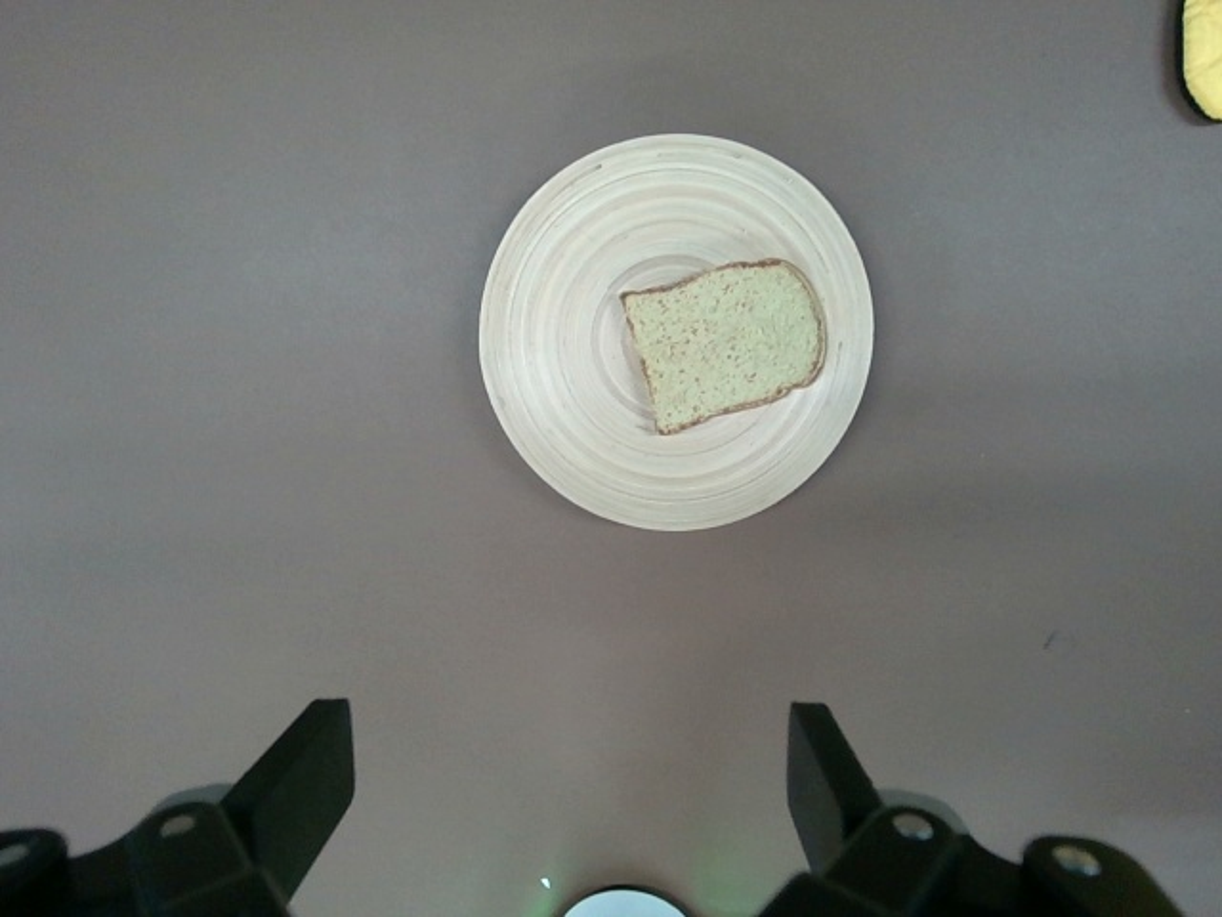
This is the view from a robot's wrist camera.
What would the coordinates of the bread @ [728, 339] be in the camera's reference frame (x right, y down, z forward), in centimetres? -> (8.7, -10.0, 57.8)
